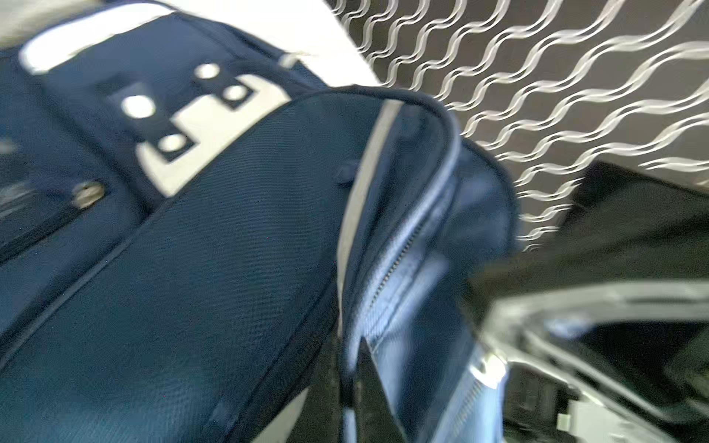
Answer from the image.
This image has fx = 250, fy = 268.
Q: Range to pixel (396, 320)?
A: roughly 10.5 cm
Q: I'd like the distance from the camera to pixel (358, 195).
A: roughly 11.3 cm
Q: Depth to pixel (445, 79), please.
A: roughly 44.0 cm
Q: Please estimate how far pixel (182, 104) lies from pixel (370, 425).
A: roughly 26.2 cm
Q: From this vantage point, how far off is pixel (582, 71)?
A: roughly 32.9 cm
